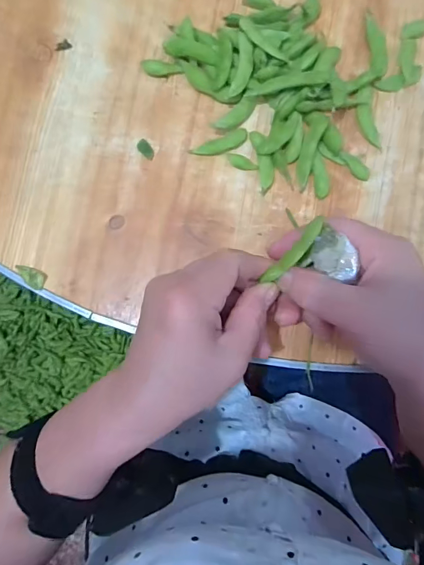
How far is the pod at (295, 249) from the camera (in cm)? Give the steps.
Opposite edges: (323, 217), (264, 283)
Physical span ≈ 5.1 cm
Span in pixels = √((323 - 264)² + (283 - 217)²) = 89 px
Focal length ≈ 400 px
Distance from the camera = focal length · physical span / span in pixels = 400 · 5.1 / 89 = 22.9 cm
